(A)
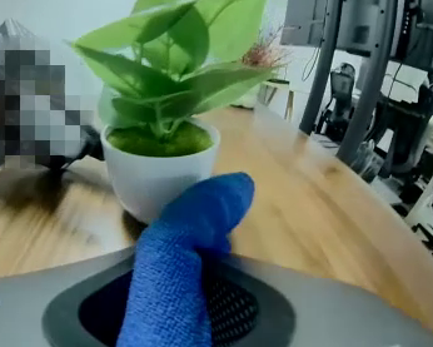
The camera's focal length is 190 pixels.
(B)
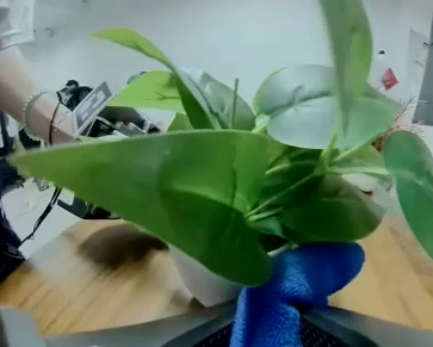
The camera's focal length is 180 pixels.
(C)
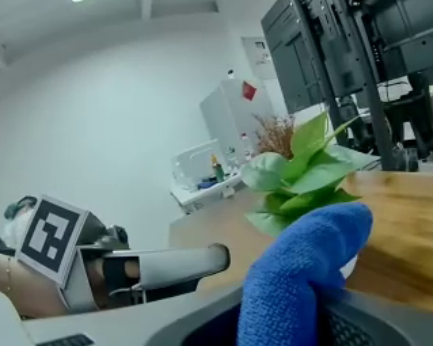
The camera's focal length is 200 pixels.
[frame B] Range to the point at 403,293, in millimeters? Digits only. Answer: 94
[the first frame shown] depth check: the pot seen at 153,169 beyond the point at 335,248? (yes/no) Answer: no
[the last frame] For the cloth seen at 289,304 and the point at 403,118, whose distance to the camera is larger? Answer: point at 403,118
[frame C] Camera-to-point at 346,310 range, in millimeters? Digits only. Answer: 56
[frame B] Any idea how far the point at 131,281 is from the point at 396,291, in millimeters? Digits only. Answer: 292
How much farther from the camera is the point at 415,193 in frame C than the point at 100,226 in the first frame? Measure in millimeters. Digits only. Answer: 114
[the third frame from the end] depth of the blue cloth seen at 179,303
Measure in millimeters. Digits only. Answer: 68
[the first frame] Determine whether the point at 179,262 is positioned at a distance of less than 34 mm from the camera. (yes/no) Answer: no
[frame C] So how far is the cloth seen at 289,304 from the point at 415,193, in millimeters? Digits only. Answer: 404
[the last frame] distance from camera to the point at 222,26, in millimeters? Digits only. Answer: 2214
